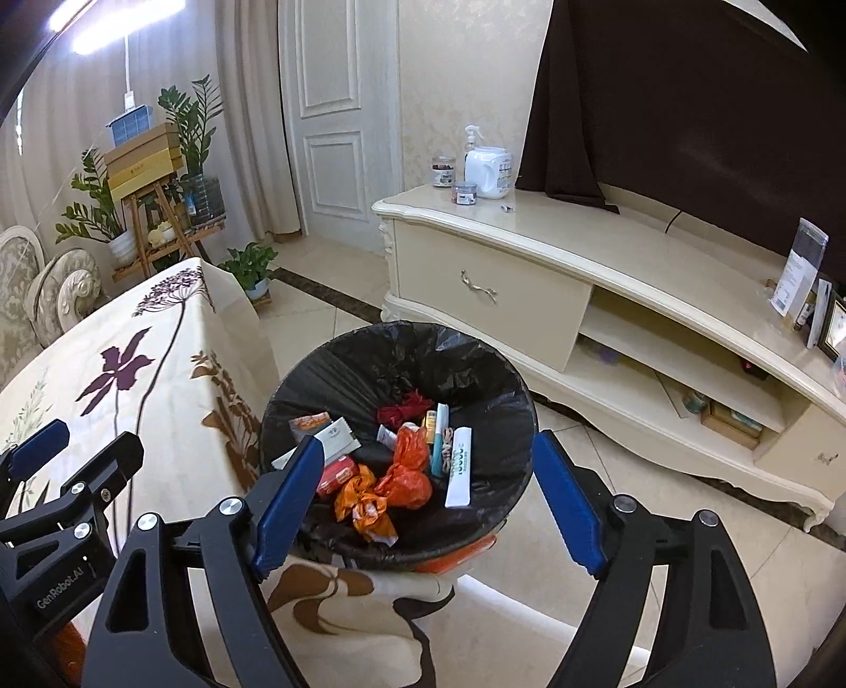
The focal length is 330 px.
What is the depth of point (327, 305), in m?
1.410
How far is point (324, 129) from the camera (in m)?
1.433
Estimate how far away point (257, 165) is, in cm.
158.6
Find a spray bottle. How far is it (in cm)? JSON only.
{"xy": [471, 139], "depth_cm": 89.4}
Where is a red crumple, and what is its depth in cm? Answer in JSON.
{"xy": [404, 405], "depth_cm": 39.7}
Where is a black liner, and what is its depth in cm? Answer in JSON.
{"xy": [402, 344], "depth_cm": 39.6}
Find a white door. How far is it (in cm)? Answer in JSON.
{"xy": [333, 106], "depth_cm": 129.9}
